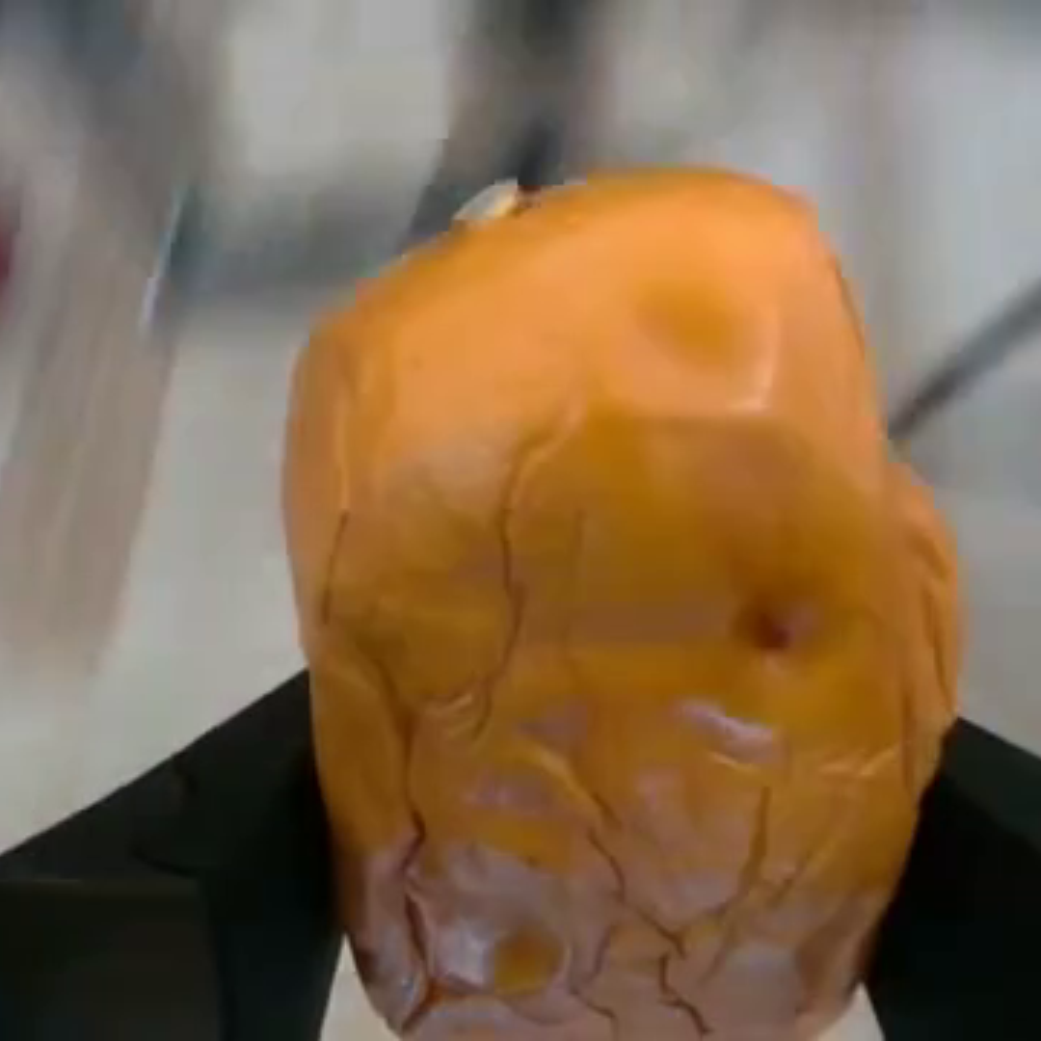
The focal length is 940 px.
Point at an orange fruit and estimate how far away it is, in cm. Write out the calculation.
Position in the image: (611, 611)
Edge pixels: (306, 661), (954, 572)
Size in pixels = sqrt((954 - 306)^2 + (661 - 572)^2) = 654 px
Physical size: about 5.0 cm
Distance from the camera = focal length * physical size / size in pixels = 940 * 5.0 / 654 = 7.2 cm
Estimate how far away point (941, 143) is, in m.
0.436
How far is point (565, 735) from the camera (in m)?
0.067
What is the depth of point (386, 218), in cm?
36.3
